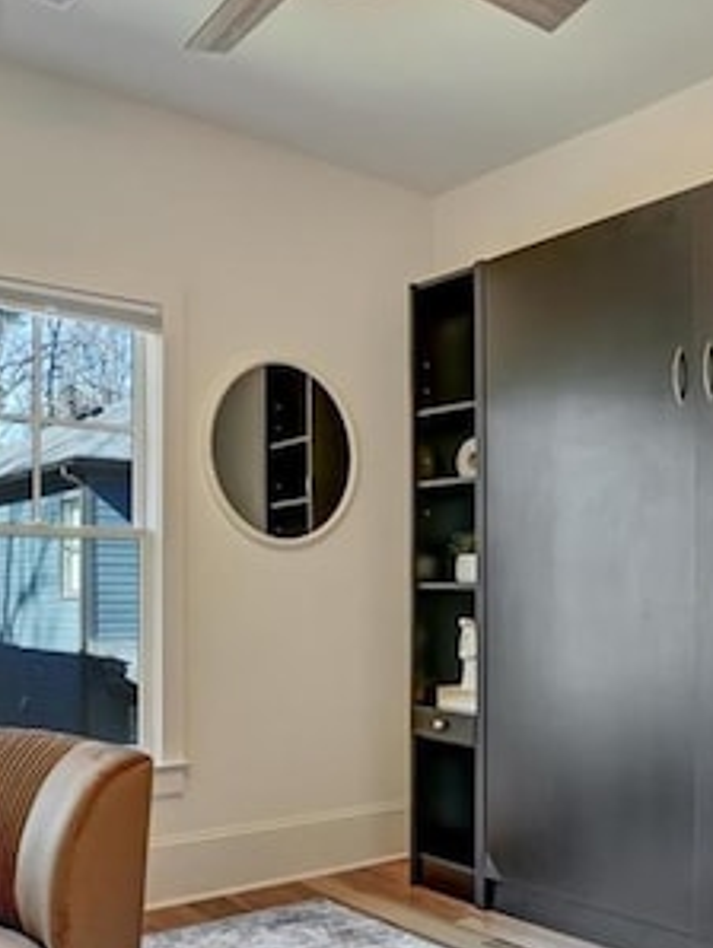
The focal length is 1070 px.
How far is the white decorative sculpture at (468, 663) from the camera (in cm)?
396.7
